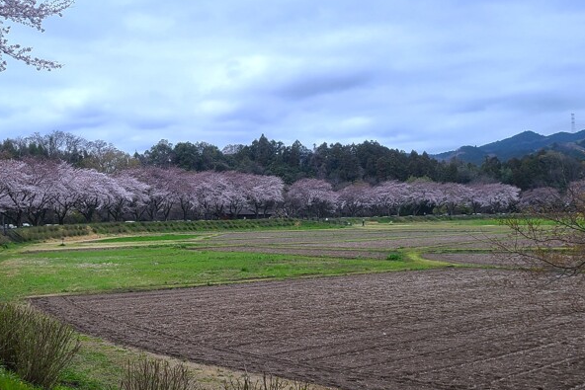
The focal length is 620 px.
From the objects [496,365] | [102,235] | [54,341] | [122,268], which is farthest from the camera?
[102,235]

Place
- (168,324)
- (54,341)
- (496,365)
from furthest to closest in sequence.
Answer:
(168,324) → (496,365) → (54,341)

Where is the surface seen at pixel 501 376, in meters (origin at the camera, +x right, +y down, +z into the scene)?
(3.50, 3.08, 11.30)

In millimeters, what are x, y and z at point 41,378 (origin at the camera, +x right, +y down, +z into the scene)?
(-3119, 2286, 7503)

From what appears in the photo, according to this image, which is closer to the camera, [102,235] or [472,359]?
[472,359]

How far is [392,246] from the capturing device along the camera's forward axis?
149 feet

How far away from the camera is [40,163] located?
2858 inches

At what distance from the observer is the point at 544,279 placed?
11.5 m

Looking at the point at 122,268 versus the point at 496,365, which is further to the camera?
the point at 122,268

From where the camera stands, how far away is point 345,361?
12.2 m

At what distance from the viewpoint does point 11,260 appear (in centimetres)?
3439

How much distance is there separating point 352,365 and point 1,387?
23.1 feet

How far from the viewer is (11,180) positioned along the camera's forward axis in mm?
60339

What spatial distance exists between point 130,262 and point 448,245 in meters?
22.2

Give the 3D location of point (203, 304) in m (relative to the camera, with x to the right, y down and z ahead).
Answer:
(-2.77, 3.37, 19.10)

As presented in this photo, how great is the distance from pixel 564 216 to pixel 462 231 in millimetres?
56371

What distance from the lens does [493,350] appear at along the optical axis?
43.9ft

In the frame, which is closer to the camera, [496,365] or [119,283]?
[496,365]

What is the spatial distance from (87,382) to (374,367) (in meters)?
5.19

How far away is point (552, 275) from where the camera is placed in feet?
35.2

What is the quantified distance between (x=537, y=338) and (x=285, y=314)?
6186 mm

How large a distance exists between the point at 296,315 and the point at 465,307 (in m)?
5.01

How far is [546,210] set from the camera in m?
10.1
